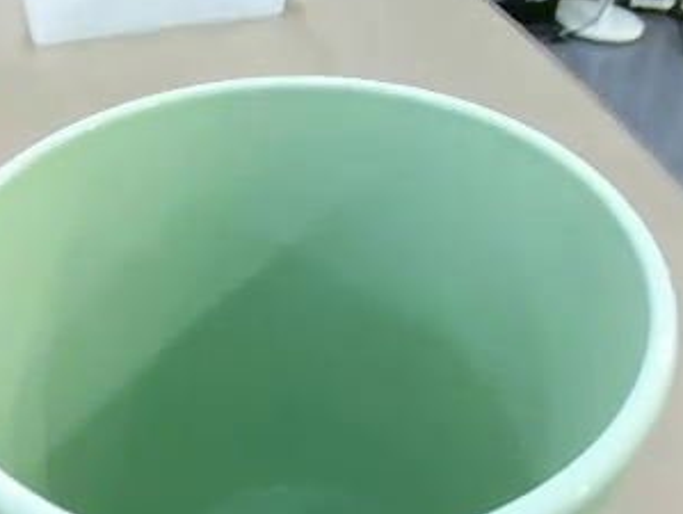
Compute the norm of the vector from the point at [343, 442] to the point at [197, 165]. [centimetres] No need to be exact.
6 cm
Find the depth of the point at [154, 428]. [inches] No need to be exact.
6 in
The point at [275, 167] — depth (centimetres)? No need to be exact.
13 cm
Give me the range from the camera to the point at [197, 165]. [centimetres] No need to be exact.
13 cm
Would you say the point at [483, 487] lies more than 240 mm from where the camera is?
No
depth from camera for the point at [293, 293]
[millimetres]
144 mm
